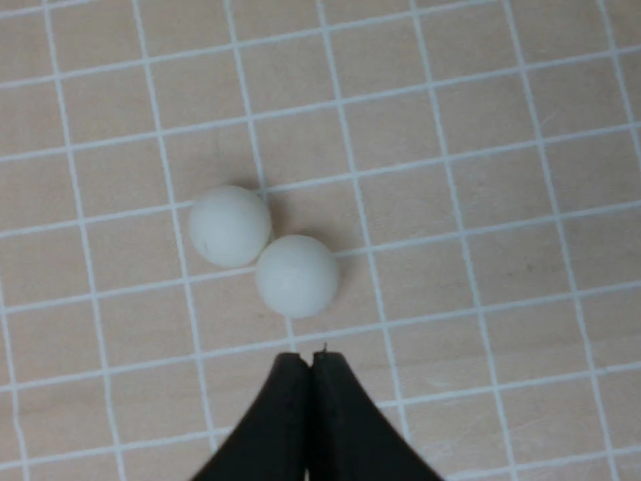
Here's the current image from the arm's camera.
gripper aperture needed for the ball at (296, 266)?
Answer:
0.038 m
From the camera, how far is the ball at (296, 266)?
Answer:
0.269 m
